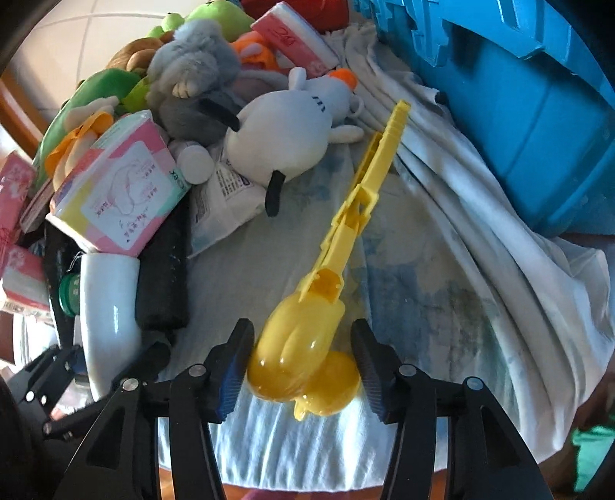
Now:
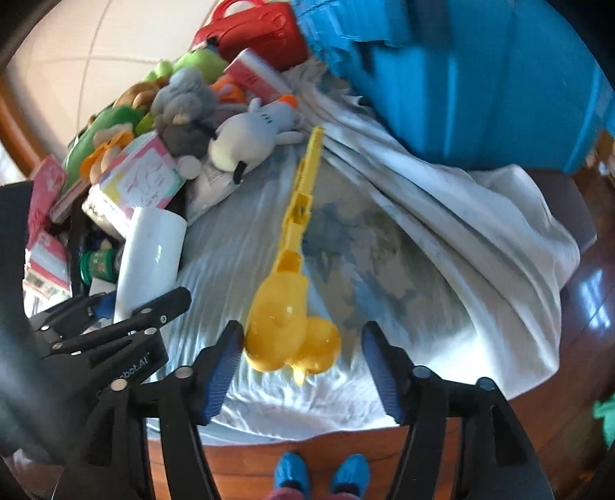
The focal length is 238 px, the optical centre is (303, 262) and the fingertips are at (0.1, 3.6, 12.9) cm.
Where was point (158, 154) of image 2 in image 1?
[148, 150]
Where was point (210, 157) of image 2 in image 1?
[228, 153]
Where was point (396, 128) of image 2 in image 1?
[499, 163]
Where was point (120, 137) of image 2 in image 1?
[95, 121]
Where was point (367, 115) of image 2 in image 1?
[447, 121]
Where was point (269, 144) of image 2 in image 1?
[320, 143]
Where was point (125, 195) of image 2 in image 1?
[94, 219]
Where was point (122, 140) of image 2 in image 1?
[98, 125]
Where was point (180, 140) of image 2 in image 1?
[183, 119]
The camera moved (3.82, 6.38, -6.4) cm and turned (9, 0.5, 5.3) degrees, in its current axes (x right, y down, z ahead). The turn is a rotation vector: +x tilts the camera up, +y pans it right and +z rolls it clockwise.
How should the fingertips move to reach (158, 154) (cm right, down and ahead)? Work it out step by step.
Same point in image 1: (148, 150)
Lens distortion: too large to triangulate
Depth by eye ≈ 17.8 cm
Right of the camera ≈ -13.8 cm
Down from the camera ≈ -10.2 cm
From the fingertips = (right, down, depth) − fingertips = (-13.8, -10.2, 17.8) − (0.1, 3.6, 12.9) = (-13.9, -13.8, 4.9) cm
Between the fingers? no
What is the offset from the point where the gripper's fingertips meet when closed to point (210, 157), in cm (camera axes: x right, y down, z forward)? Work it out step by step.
Same point in image 1: (228, 153)
Lens distortion: too large to triangulate
Depth by eye ≈ 20.3 cm
Right of the camera ≈ -9.1 cm
Down from the camera ≈ -10.3 cm
From the fingertips = (right, down, depth) − fingertips = (-9.1, -10.3, 20.3) − (0.1, 3.6, 12.9) = (-9.2, -13.9, 7.4) cm
Between the fingers? no
